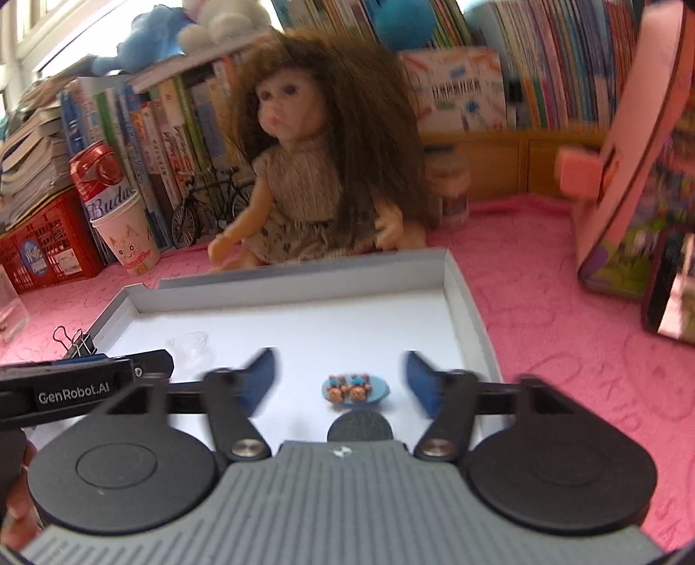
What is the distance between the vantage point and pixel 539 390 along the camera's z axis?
0.075m

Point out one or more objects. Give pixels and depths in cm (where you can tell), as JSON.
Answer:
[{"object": "pink stand", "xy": [630, 174]}, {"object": "black round lid", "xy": [360, 427], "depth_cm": 15.2}, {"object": "white shallow box", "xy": [469, 304], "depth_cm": 17.9}]

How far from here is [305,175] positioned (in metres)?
0.287

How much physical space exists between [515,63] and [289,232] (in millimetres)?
332

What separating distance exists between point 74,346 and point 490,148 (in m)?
0.460

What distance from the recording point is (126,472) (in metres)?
0.041

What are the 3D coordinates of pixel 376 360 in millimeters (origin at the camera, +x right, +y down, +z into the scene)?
(20, 52, 198)

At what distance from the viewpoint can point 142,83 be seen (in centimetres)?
31.0

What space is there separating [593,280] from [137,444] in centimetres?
28.3

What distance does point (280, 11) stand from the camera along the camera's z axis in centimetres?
29.0

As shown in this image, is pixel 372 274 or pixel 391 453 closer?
pixel 391 453

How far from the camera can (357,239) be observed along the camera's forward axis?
0.293 meters

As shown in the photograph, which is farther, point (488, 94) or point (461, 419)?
point (488, 94)

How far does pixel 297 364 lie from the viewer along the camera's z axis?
205mm

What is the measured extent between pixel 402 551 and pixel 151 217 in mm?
486

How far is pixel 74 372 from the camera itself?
101 millimetres

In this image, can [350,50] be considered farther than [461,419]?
Yes

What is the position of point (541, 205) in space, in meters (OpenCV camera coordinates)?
(0.231, -0.084, 0.323)
